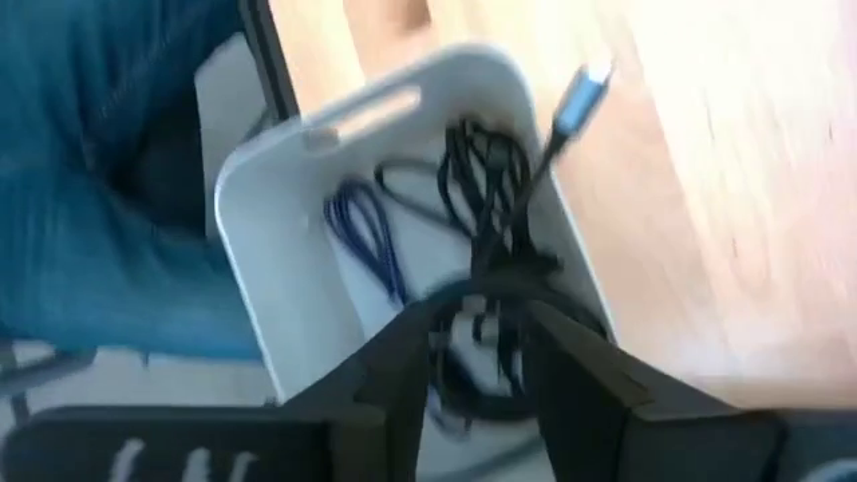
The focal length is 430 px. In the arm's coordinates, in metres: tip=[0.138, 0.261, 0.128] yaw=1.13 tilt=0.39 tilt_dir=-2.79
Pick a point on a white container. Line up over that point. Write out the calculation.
White container: at (319, 307)
Going straight down, the gripper lands at: (518, 258)
Gap right in the picture ≈ -0.097 m
Gap up in the picture ≈ -0.024 m
Picture right, in the arm's axes = (cos(yaw), sin(yaw)) = (cos(1.13), sin(1.13)) = (0.427, 0.904)
Picture up, in the arm's axes = (-sin(yaw), cos(yaw)) = (-0.904, 0.427)
Move = gap right × picture right + gap up × picture up = -0.097 × (0.427, 0.904) + (-0.024) × (-0.904, 0.427) = (-0.020, -0.098) m
Goal = tip + move = (0.138, 0.261) + (-0.020, -0.098) = (0.118, 0.163) m
Distance to move = √((-0.020)² + (-0.098)²) = 0.100 m
Lined up before the move (within 0.02 m)? 0.100 ≥ 0.02, so no
